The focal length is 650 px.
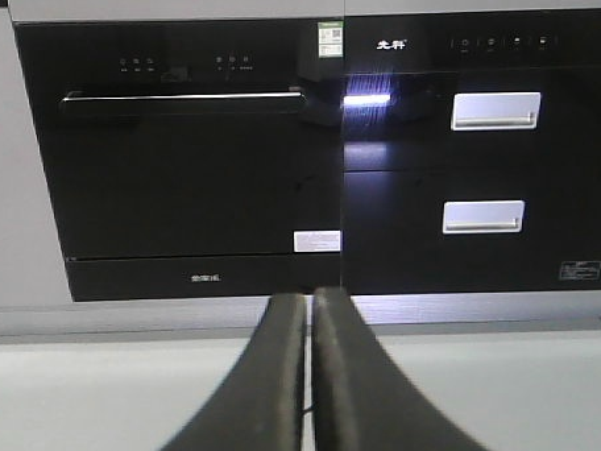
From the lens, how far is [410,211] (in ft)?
4.41

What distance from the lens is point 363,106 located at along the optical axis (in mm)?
1217

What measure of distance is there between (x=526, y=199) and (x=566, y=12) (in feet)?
1.25

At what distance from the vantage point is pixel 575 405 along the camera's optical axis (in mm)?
1320

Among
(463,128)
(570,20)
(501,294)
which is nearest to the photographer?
(570,20)

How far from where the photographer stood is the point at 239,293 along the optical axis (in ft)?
4.74

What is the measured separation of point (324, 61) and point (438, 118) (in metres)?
0.24

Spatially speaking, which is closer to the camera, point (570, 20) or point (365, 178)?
point (570, 20)

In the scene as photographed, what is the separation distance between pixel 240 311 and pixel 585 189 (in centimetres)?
77.0

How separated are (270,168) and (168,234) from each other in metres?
0.26

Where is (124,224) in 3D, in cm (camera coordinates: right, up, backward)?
(-35.6, 0.2, -133.6)

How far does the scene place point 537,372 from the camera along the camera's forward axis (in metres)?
1.40

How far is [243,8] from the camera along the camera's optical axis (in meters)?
1.12

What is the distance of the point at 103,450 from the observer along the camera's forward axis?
1242 millimetres

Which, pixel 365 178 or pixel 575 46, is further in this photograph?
pixel 365 178

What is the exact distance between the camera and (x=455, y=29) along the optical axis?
114.4 centimetres

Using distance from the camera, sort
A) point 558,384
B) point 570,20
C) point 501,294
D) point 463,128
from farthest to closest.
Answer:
point 501,294, point 558,384, point 463,128, point 570,20

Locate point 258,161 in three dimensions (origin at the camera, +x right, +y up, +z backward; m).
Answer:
(-0.081, 0.124, -1.270)

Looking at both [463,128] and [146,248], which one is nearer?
[463,128]

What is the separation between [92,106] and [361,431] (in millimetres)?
1202

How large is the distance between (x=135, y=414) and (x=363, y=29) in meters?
0.85

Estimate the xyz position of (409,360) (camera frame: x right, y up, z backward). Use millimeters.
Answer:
(233, -288, -1438)

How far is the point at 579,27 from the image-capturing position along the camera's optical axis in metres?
1.14
